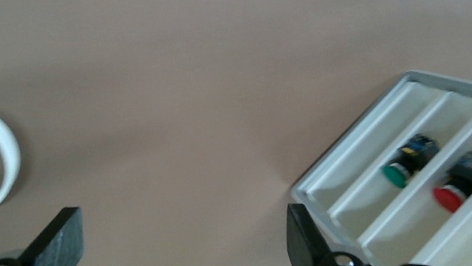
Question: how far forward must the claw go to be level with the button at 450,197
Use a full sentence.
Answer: Moving straight along its axis, the tool tip reaches the level of the button at 450,197 after 23.7 cm.

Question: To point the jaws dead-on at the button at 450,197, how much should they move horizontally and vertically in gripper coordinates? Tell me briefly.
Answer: Go 29.7 cm right and 9.5 cm down.

